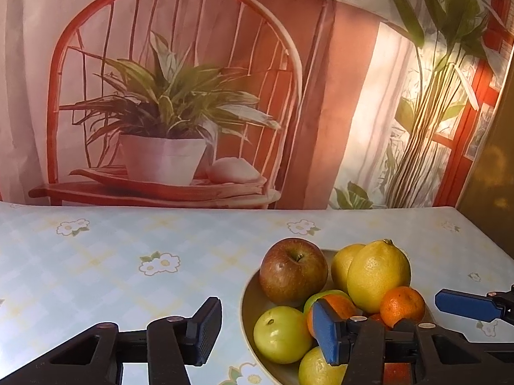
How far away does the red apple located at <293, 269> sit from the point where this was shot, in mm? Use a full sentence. In this image, the depth of the red apple located at <293, 269> is roughly 269 mm.
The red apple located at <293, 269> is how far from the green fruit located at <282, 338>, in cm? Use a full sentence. The actual distance between the green fruit located at <282, 338> and the red apple located at <293, 269> is close to 6.5 cm.
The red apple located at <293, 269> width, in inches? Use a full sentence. To grasp the red apple located at <293, 269>, the gripper must open about 2.5 in.
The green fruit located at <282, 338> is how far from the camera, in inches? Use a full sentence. Looking through the camera, the green fruit located at <282, 338> is about 8.8 in away.
